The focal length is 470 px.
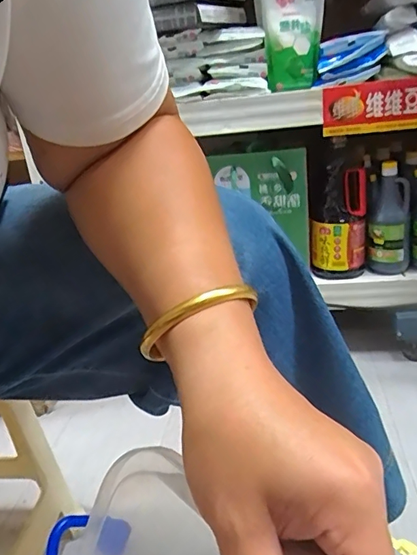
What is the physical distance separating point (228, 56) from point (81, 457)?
82.0cm

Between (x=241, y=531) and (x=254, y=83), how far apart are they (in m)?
0.881

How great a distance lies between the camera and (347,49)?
0.867 meters

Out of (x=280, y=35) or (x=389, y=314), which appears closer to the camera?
(x=280, y=35)

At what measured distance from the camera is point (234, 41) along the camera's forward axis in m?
0.901

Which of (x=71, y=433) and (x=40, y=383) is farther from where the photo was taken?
(x=71, y=433)

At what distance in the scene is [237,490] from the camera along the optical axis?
0.176 m

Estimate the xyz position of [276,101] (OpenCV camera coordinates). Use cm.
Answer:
(13.1, -34.1, 90.7)

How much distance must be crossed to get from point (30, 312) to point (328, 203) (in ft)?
2.381

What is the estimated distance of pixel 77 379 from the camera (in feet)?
1.329

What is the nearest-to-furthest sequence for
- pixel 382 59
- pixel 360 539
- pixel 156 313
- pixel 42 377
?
pixel 360 539, pixel 156 313, pixel 42 377, pixel 382 59

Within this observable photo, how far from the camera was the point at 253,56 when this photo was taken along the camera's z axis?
91.2 centimetres

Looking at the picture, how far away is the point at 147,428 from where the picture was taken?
2.904 feet

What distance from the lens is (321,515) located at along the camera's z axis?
168 millimetres

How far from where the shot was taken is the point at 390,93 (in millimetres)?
856

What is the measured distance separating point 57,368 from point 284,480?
269 mm

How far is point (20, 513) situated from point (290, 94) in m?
0.864

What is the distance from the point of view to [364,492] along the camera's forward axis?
17.0cm

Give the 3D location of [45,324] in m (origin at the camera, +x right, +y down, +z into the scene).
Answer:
(-0.125, 0.036, 0.362)

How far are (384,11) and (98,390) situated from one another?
912 millimetres

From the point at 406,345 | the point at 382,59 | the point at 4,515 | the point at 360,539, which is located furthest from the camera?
the point at 406,345

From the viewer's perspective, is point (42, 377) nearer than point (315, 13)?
Yes

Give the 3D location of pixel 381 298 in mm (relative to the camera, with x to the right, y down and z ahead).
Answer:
(370, 46, 1002)
